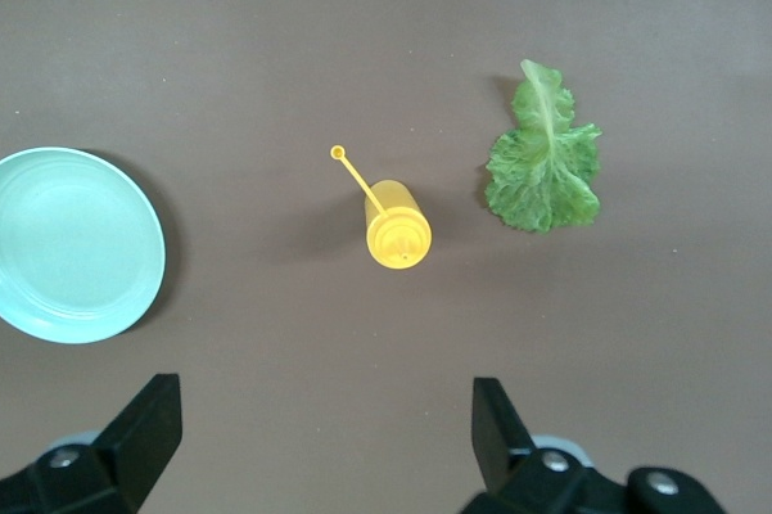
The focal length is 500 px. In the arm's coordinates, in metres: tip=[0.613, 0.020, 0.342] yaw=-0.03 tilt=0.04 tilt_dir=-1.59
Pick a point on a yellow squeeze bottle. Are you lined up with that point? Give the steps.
Yellow squeeze bottle: pixel (400, 234)
Where the gripper would land: (349, 212)
Offset right in the image ≈ 0.039 m
Offset up in the image ≈ 0.010 m, after correcting for the viewing angle (in raw pixels, the point is below the landing spot)
Image right, in the arm's axes = (cos(yaw), sin(yaw)) = (cos(-0.03), sin(-0.03)) = (1.000, -0.030)
Image up, in the arm's axes = (-sin(yaw), cos(yaw)) = (0.030, 1.000)
Move = offset right × image right + offset up × image up = 0.039 × (1.000, -0.030) + 0.010 × (0.030, 1.000) = (0.039, 0.009) m
Target = tip + move = (0.613, 0.020) + (0.039, 0.009) = (0.652, 0.029) m
Distance to move = √(0.039² + 0.009²) = 0.040 m
Lined up (within 0.02 m)? 0.040 ≥ 0.02, so no
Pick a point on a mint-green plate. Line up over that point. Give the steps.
Mint-green plate: pixel (62, 238)
Where the gripper would land: (349, 212)
Offset right in the image ≈ -0.291 m
Offset up in the image ≈ -0.022 m
Image right, in the arm's axes = (cos(yaw), sin(yaw)) = (cos(-0.03), sin(-0.03)) = (1.000, -0.030)
Image up, in the arm's axes = (-sin(yaw), cos(yaw)) = (0.030, 1.000)
Move = offset right × image right + offset up × image up = -0.291 × (1.000, -0.030) + (-0.022) × (0.030, 1.000) = (-0.292, -0.013) m
Target = tip + move = (0.613, 0.020) + (-0.292, -0.013) = (0.321, 0.007) m
Distance to move = √((-0.292)² + (-0.013)²) = 0.292 m
Lined up before the move (within 0.02 m)? 0.292 ≥ 0.02, so no
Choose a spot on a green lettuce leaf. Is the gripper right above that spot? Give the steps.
Green lettuce leaf: pixel (542, 166)
Where the gripper would land: (349, 212)
Offset right in the image ≈ 0.187 m
Offset up in the image ≈ 0.047 m
Image right, in the arm's axes = (cos(yaw), sin(yaw)) = (cos(-0.03), sin(-0.03)) = (1.000, -0.030)
Image up, in the arm's axes = (-sin(yaw), cos(yaw)) = (0.030, 1.000)
Move = offset right × image right + offset up × image up = 0.187 × (1.000, -0.030) + 0.047 × (0.030, 1.000) = (0.188, 0.041) m
Target = tip + move = (0.613, 0.020) + (0.188, 0.041) = (0.801, 0.061) m
Distance to move = √(0.188² + 0.041²) = 0.192 m
Lined up (within 0.02 m)? 0.192 ≥ 0.02, so no
